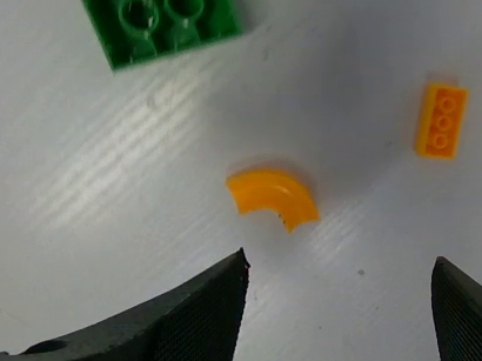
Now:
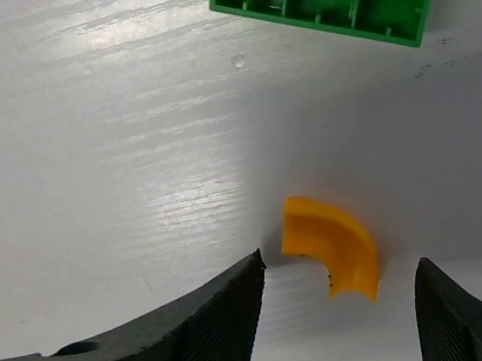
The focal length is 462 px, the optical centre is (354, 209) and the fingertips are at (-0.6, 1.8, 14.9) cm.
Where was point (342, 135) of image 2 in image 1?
[239, 116]
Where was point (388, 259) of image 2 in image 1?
[317, 186]
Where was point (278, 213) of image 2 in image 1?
[223, 189]
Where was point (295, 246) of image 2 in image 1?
[246, 207]
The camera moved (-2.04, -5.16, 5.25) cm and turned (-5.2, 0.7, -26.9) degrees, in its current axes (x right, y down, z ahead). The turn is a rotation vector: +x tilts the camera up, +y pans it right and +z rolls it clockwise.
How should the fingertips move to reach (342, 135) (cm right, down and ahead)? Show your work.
In image 1: (239, 116)
Lens distortion: small
Without the rotation = (239, 116) rotated by (5.2, -0.7, 26.9) degrees = (296, 28)
Shift in y = 28 − 135 = -107 px
Pixels from centre = 28 − 209 = -181 px
Depth = (focal length × move down − pixels from centre × move ahead) / shift = (462 × (-5.16) − (-181) × 5.25) / (-107) = (-2383.92 − (-950.25)) / (-107) = -1433.67 / (-107) = 13.4 cm
Right of the camera = (x − centre x) × depth / focal length = (342 − 354) × 13.4 / 462 = -0.3 cm
Down from the camera = (y − centre y) × depth / focal length = (135 − 209) × 13.4 / 462 = -2.1 cm
Offset = (right, down, depth) − fingertips = (-0.3, -2.1, 13.4) − (-0.6, 1.8, 14.9) = (0.3, -3.9, -1.5) cm
Would closing now pinch that exact spot? no
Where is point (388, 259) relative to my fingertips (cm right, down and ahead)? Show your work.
In image 1: (317, 186)
Lens distortion: small
Without the rotation = (317, 186) rotated by (5.2, -0.7, 26.9) degrees = (335, 129)
Shift in y = 129 − 259 = -130 px
Pixels from centre = 129 − 209 = -80 px
Depth = (focal length × move down − pixels from centre × move ahead) / shift = (462 × (-5.16) − (-80) × 5.25) / (-130) = (-2383.92 − (-420)) / (-130) = -1963.92 / (-130) = 15.1 cm
Right of the camera = (x − centre x) × depth / focal length = (388 − 354) × 15.1 / 462 = 1.1 cm
Down from the camera = (y − centre y) × depth / focal length = (259 − 209) × 15.1 / 462 = 1.6 cm
Offset = (right, down, depth) − fingertips = (1.1, 1.6, 15.1) − (-0.6, 1.8, 14.9) = (1.7, -0.2, 0.2) cm
Would closing now pinch that exact spot? yes
